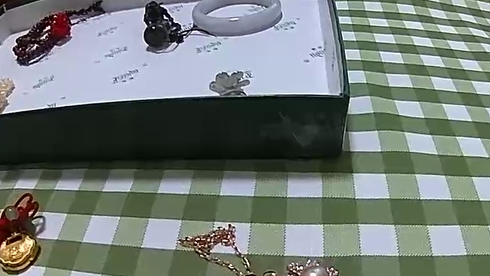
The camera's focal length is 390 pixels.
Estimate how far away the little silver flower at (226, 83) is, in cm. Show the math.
Physical size ≈ 2.1 cm
Endpoints: (209, 83), (249, 83)
Apparent size = 249 − 209 = 40 px
Distance = focal length × physical size / apparent size = 390 × 2.1 / 40 = 20.5 cm
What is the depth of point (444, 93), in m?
0.21
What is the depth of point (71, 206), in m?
0.16
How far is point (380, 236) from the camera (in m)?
0.15
